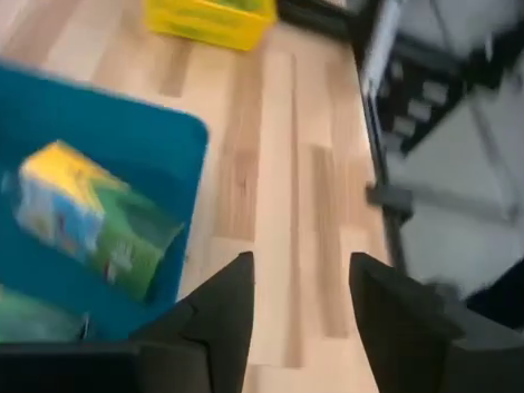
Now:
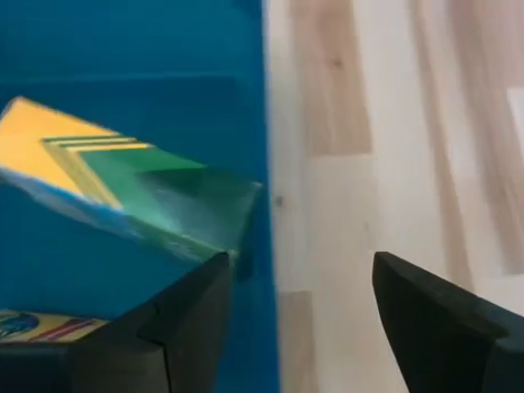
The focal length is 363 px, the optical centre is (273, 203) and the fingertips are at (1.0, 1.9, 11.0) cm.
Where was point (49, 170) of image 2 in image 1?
[69, 185]
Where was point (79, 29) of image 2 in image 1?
[84, 119]
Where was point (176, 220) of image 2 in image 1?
[135, 230]
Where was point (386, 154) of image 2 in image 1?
[262, 244]
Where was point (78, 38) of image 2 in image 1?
[81, 124]
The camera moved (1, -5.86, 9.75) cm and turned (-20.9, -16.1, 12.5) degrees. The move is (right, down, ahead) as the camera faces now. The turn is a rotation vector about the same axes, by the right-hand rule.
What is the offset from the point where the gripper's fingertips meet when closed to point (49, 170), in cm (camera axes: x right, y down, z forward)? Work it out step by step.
Same point in image 1: (69, 185)
Lens distortion: small
With the camera's turn undone = (69, 185) rotated by (20.9, 16.1, -12.5) degrees = (166, 87)
Disparity in x = 166 - 49 = 117 px
Pixels from centre = 166 - 273 = -107 px
Depth = (focal length * move right - pixels from centre * move ahead) / disparity = (363 * 1 - (-107) * 9.75) / 117 = (363 - (-1043.25)) / 117 = 1406.25 / 117 = 12.0 cm
Right of the camera = (x - centre x) * depth / focal length = (49 - 273) * 12.0 / 363 = -7.4 cm
Down from the camera = (y - centre y) * depth / focal length = (170 - 203) * 12.0 / 363 = -1.1 cm
Offset = (right, down, depth) - fingertips = (-7.4, -1.1, 12.0) - (1.0, 1.9, 11.0) = (-8.4, -3.0, 1.0) cm
Between the fingers? no
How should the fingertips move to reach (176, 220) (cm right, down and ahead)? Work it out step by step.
Same point in image 1: (135, 230)
Lens distortion: small
With the camera's turn undone = (135, 230) rotated by (20.9, 16.1, -12.5) degrees = (235, 115)
Disparity in y = 115 - 220 = -105 px
Pixels from centre = 115 - 203 = -88 px
Depth = (focal length * move down - pixels from centre * move ahead) / disparity = (363 * (-5.86) - (-88) * 9.75) / (-105) = (-2127.18 - (-858)) / (-105) = -1269.18 / (-105) = 12.1 cm
Right of the camera = (x - centre x) * depth / focal length = (176 - 273) * 12.1 / 363 = -3.2 cm
Down from the camera = (y - centre y) * depth / focal length = (220 - 203) * 12.1 / 363 = 0.6 cm
Offset = (right, down, depth) - fingertips = (-3.2, 0.6, 12.1) - (1.0, 1.9, 11.0) = (-4.2, -1.3, 1.1) cm
Between the fingers? no
